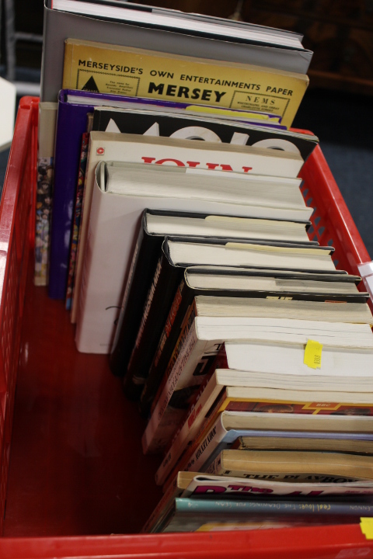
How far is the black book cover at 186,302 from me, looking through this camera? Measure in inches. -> around 24.0 inches
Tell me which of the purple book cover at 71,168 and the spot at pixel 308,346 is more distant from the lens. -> the purple book cover at 71,168
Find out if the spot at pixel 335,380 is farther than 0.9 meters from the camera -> no
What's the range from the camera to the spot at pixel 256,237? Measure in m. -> around 0.676 meters
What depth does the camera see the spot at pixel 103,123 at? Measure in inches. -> around 25.7 inches
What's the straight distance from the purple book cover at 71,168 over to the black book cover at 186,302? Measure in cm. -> around 19.1 centimeters
